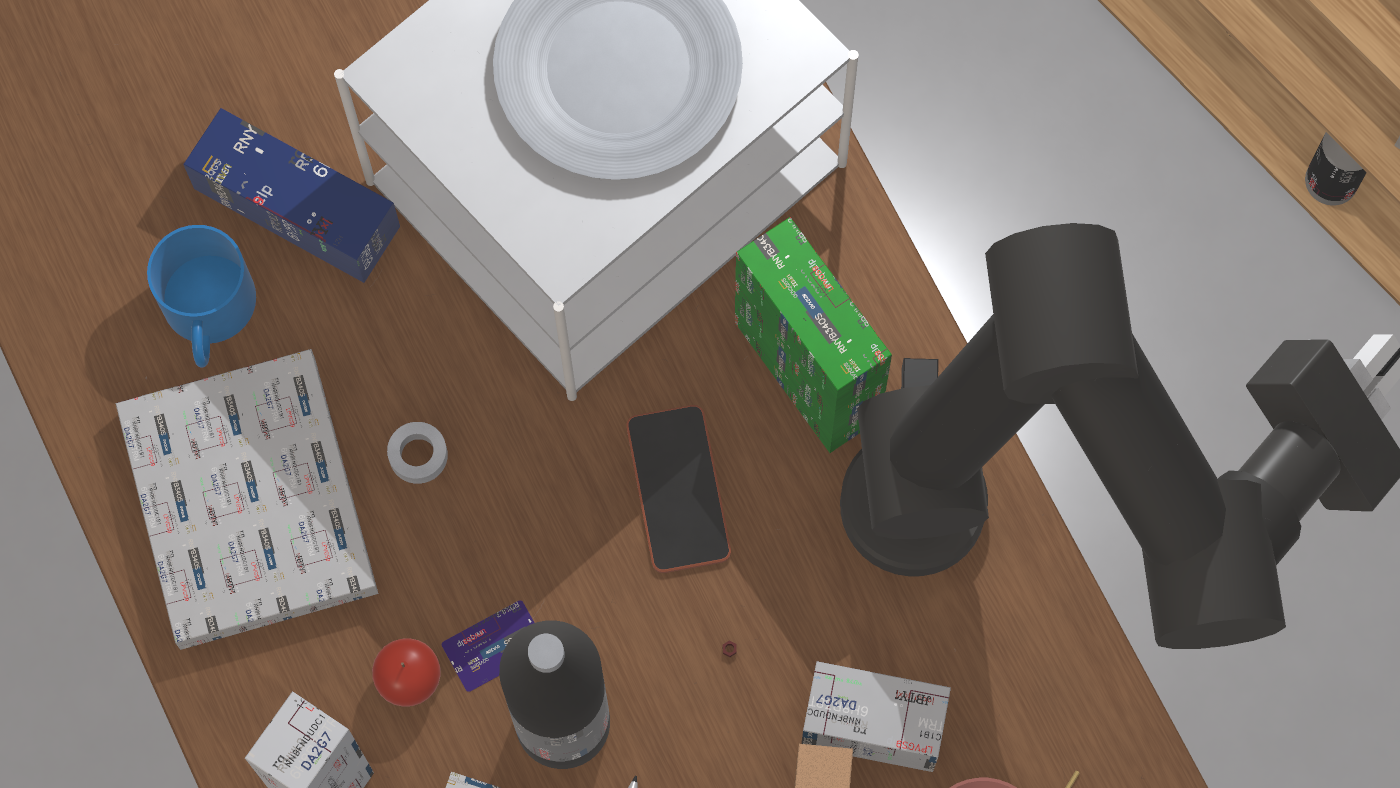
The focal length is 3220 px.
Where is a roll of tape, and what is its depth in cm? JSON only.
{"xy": [414, 434], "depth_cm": 304.5}
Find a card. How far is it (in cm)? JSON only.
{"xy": [485, 645], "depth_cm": 300.2}
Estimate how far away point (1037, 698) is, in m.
2.99
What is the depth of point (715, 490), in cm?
303.7
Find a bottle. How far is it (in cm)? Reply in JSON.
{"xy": [555, 693], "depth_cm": 272.1}
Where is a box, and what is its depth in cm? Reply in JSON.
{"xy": [292, 195], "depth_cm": 305.9}
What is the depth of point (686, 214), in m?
2.98
